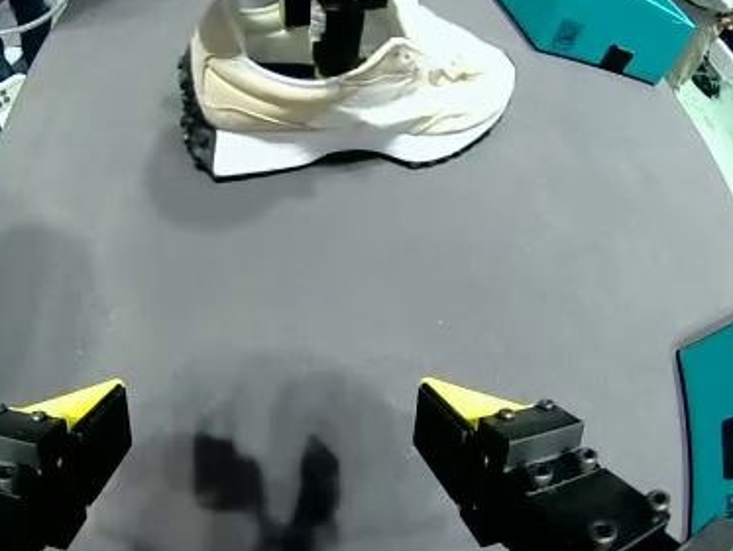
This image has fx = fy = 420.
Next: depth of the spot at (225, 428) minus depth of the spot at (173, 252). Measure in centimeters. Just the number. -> -3.4
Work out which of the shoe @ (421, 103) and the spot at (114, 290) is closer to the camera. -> spot at (114, 290)
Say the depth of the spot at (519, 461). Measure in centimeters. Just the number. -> 7.4
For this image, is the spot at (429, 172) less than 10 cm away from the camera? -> no
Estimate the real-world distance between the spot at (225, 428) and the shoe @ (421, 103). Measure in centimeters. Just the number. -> 25.2
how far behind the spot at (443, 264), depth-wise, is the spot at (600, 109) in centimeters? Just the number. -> 15.1
